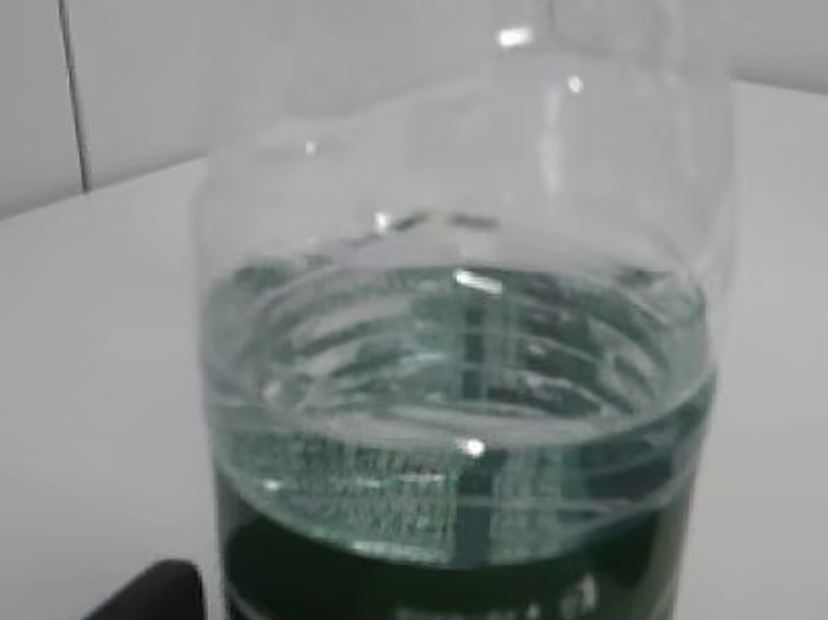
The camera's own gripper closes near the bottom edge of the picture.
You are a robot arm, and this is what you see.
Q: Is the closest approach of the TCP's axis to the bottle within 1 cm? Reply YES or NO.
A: NO.
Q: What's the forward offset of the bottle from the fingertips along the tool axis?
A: 29 cm.
